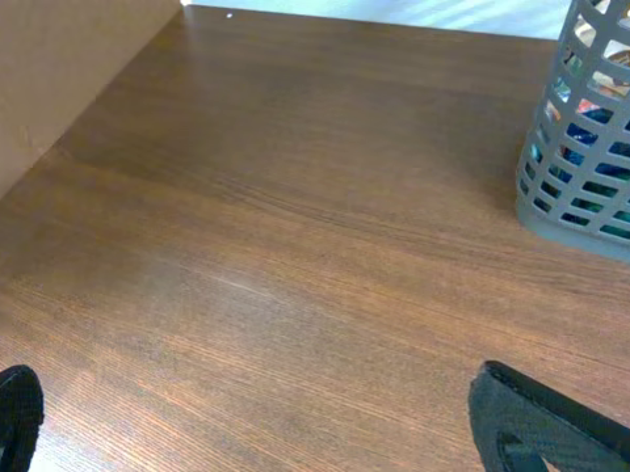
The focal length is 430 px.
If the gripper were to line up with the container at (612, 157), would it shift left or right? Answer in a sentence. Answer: Relative to my fingers, the container at (612, 157) is on my right.
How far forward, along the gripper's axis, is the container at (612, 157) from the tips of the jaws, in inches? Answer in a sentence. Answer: The container at (612, 157) lies ahead of the gripper tips, along the gripper axis, by 9.3 inches.
